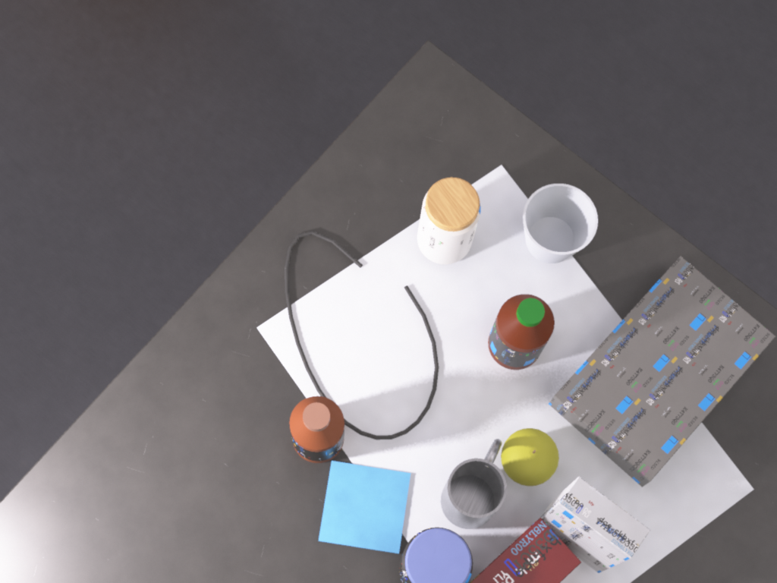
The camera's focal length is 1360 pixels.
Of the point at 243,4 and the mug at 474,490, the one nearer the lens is the mug at 474,490.
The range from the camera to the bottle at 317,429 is 1.49 m.
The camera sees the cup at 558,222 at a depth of 1.70 m.
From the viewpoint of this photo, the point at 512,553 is 1.51 m away.
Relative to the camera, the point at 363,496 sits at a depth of 1.59 m.
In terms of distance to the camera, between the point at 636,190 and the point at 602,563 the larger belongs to the point at 636,190.
